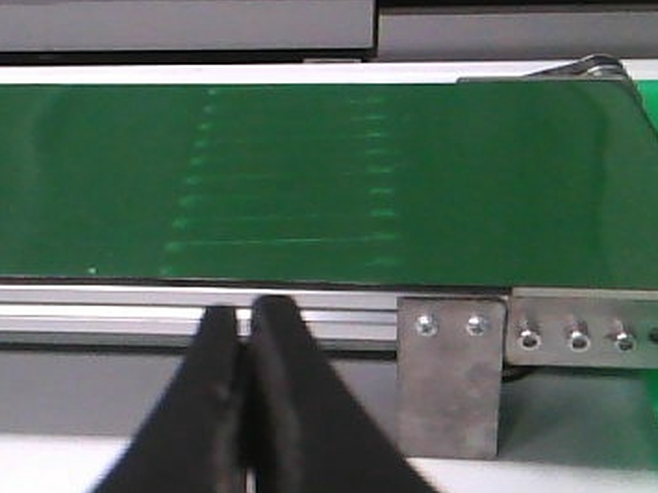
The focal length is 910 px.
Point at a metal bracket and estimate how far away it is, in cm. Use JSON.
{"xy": [451, 336], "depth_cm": 29.4}
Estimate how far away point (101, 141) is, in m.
0.390
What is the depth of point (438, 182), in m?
0.347
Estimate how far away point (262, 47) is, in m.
0.623
